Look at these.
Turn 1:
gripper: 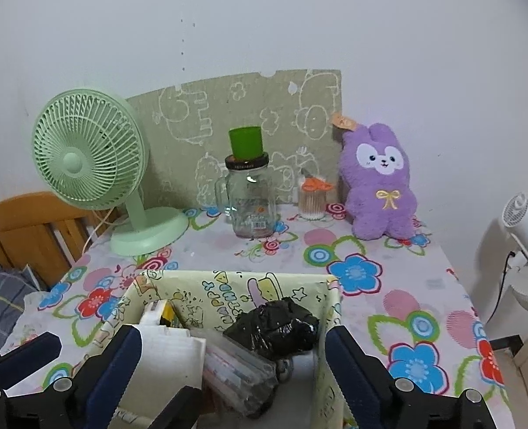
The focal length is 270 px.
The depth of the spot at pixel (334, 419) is 116 mm.
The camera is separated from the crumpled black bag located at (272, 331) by 209 mm.
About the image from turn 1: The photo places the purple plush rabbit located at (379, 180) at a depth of 427 mm.
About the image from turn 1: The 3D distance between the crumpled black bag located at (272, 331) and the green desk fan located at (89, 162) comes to 340 mm.
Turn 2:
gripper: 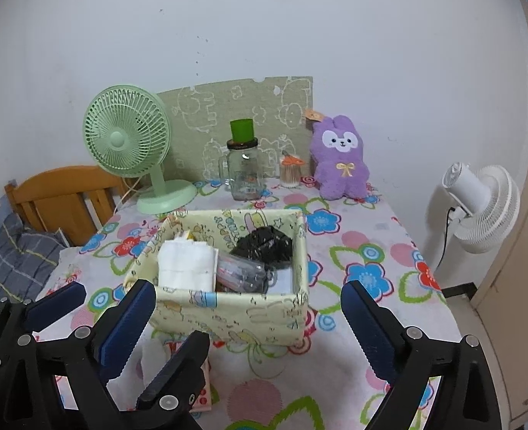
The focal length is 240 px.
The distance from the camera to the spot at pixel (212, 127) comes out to 614 mm.
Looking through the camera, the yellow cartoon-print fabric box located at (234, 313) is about 210 mm away.
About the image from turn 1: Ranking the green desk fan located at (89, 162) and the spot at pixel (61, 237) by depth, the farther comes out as the spot at pixel (61, 237).
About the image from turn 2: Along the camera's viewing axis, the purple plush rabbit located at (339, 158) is 518 mm out.
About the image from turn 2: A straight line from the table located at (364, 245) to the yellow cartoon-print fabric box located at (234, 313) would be 281 mm long.
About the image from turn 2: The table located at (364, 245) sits 395 mm from the camera.
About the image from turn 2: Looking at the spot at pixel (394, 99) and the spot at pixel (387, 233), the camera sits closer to the spot at pixel (387, 233).
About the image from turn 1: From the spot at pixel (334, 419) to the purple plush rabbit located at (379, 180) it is 387 mm.
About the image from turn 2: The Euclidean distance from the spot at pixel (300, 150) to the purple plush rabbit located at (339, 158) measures 149 mm.
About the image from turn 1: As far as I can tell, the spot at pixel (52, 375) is 221 mm from the camera.
